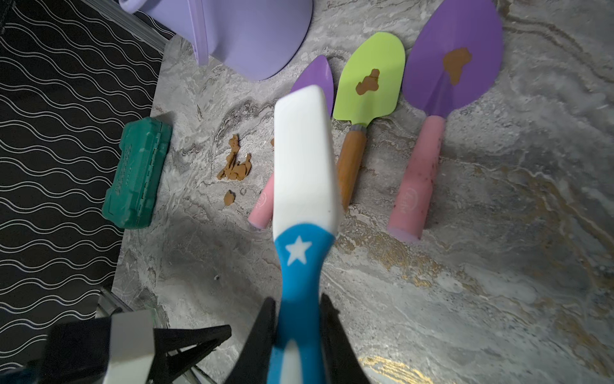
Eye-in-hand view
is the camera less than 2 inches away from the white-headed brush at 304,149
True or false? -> false
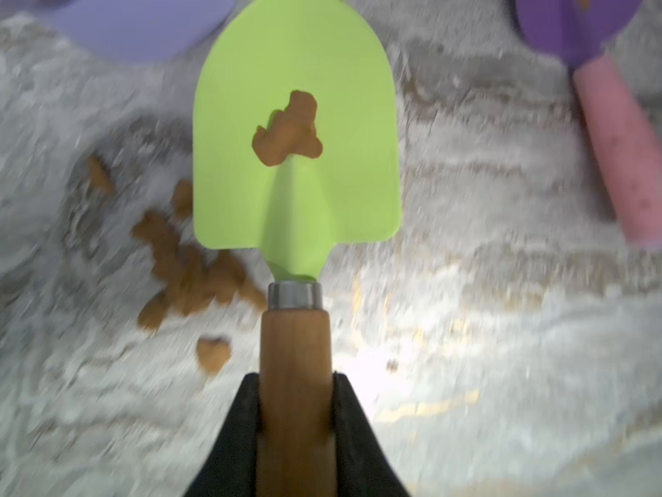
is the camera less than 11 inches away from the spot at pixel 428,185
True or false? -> true
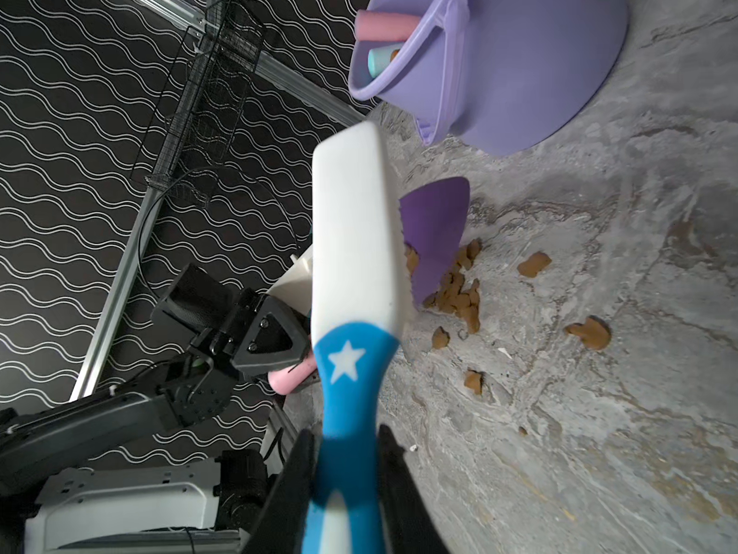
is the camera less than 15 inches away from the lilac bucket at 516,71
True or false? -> true
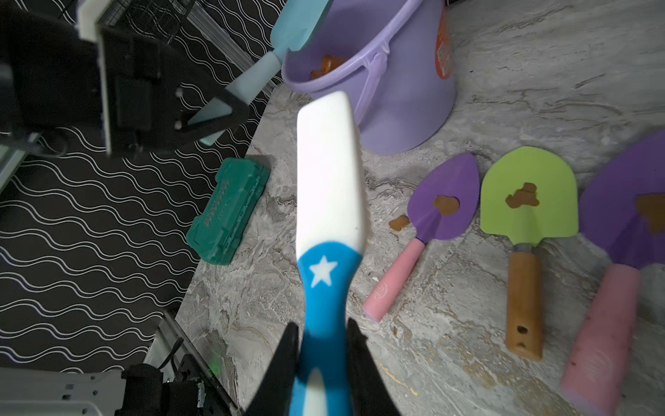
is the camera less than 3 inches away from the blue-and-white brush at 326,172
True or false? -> false
